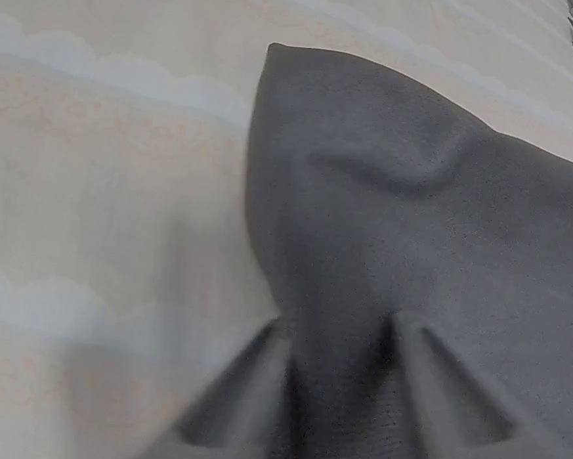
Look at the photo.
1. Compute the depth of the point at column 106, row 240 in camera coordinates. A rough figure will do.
~0.09m.
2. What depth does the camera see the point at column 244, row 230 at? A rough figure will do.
~0.11m.
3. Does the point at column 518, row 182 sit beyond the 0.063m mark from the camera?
Yep.
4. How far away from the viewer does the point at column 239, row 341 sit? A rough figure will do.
~0.10m.
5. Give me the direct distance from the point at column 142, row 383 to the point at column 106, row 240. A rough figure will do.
~0.04m.
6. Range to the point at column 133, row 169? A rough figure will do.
~0.10m.
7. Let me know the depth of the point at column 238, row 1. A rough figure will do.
~0.13m.
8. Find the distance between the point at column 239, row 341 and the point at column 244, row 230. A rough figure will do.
~0.03m.
